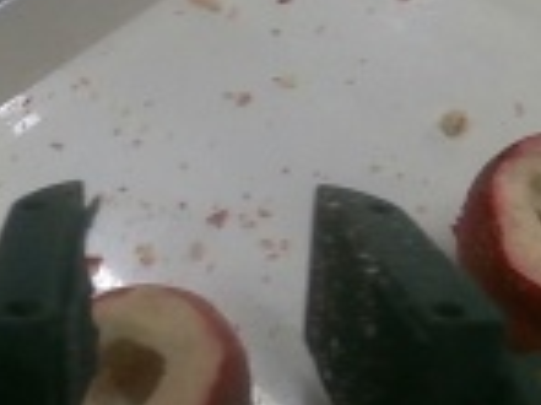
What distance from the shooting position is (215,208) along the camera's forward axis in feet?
0.458

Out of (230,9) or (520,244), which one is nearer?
(520,244)

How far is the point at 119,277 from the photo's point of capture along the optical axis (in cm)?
13.1

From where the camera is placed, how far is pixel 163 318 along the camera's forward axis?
0.099 m

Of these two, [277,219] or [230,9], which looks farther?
[230,9]

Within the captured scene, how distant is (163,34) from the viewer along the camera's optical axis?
0.167 meters

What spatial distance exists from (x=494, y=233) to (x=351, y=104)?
0.049 meters

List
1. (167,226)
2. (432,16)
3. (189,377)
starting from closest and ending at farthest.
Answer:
(189,377), (167,226), (432,16)

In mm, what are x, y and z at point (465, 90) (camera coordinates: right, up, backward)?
(35, 21, -155)

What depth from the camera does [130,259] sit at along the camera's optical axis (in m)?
0.134

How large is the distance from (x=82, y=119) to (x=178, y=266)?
1.58 inches

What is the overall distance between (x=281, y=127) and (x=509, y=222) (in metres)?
0.050

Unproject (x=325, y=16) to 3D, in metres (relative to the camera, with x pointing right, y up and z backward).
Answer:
(0.011, 0.038, -0.168)

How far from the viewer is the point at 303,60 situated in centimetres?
16.1

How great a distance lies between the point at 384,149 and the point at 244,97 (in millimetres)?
28

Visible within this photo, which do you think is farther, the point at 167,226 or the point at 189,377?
the point at 167,226

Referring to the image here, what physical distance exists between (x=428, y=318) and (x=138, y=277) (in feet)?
0.223

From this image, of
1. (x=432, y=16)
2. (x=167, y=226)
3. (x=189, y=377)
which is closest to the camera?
(x=189, y=377)

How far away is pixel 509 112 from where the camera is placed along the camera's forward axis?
15.1 centimetres

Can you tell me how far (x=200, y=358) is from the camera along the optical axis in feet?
0.314

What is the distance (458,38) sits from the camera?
16.3 centimetres

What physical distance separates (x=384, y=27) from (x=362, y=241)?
89mm

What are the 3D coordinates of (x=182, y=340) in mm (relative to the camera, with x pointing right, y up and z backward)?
(-11, -17, -97)
